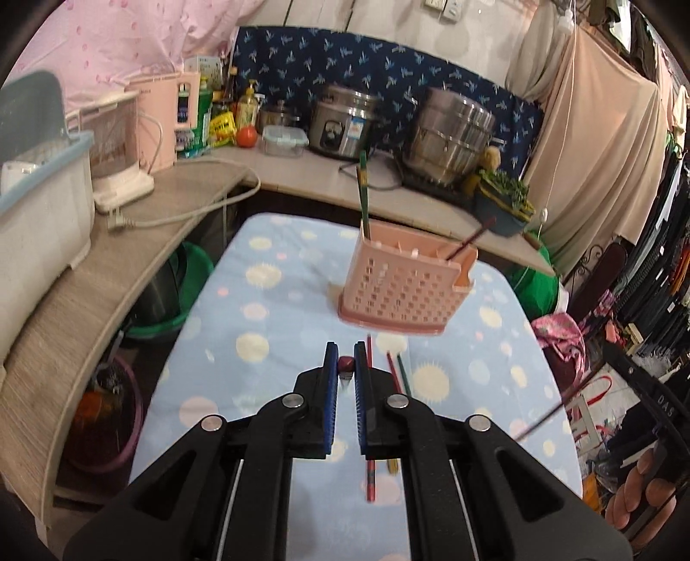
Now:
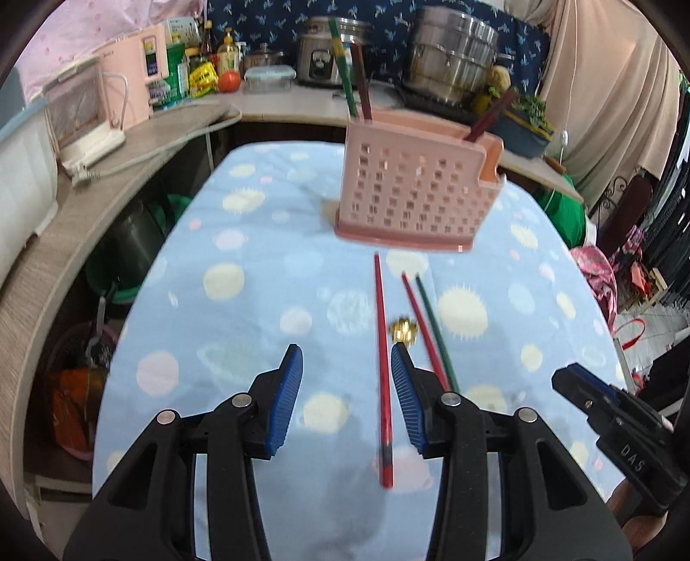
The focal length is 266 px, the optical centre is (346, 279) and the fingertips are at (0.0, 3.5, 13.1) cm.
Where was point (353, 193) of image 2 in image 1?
[357, 291]
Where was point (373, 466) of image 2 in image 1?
[362, 486]
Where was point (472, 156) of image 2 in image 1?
[449, 271]
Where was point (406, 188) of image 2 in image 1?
[397, 291]
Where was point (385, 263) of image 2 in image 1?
[375, 343]
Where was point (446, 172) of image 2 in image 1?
[428, 282]
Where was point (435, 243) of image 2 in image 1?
[415, 328]
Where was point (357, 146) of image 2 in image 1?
[366, 259]
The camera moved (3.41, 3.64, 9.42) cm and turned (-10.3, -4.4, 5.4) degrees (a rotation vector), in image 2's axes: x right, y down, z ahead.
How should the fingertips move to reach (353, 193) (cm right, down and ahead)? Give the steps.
Same point in image 1: (357, 291)
Lens distortion: small
Corrected for the turn = (357, 291) rotated by (10.3, 4.4, -5.4) degrees = (377, 241)
Parallax in y = 241 − 193 = 48 px
Pixels from centre = 241 − 279 = -38 px
Depth = (focal length × move down − pixels from centre × move ahead) ÷ parallax = (266 × 3.64 − (-38) × 9.42) ÷ 48 = (968.24 − (-357.96)) ÷ 48 = 1326.2 ÷ 48 = 27.6 cm
Right of the camera ≈ 0.8 cm
Down from the camera ≈ -9.3 cm
From the fingertips = (right, down, depth) − fingertips = (0.8, -9.3, 27.6) − (0.0, 3.5, 13.1) = (0.8, -12.8, 14.5) cm
Would closing now pinch that exact spot? no
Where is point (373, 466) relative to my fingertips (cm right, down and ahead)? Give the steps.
Same point in image 1: (362, 486)
Lens distortion: too large to triangulate
Estimated depth ≈ 16.7 cm
Right of the camera ≈ 2.1 cm
Down from the camera ≈ 14.3 cm
From the fingertips = (right, down, depth) − fingertips = (2.1, 14.3, 16.7) − (0.0, 3.5, 13.1) = (2.1, 10.8, 3.6) cm
Would closing now pinch that exact spot? no
